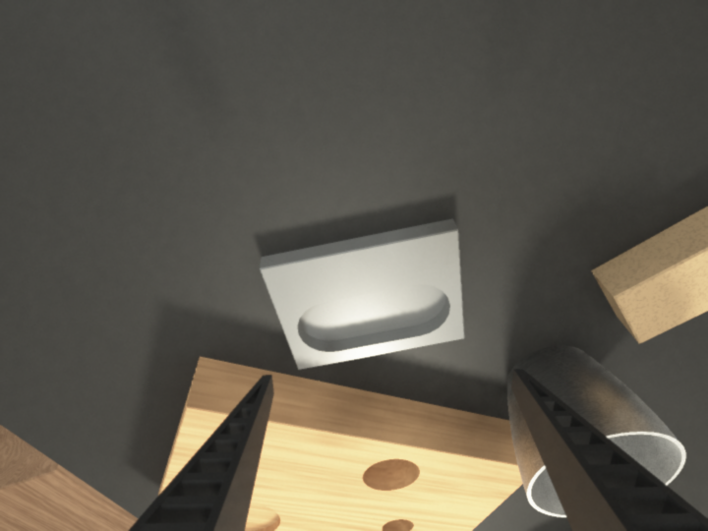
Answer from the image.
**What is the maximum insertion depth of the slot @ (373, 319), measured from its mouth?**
Approximately 0.8 cm

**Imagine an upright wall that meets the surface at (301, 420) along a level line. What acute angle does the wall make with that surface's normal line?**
Approximately 90 deg

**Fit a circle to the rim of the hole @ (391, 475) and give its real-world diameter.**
Approximately 3.1 cm

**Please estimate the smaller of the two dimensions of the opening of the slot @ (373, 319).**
Approximately 3.1 cm

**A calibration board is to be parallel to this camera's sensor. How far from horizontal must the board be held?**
Approximately 36 deg

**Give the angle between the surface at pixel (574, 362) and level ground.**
Approximately 75 deg

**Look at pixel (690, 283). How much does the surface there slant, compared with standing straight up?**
Approximately 90 deg

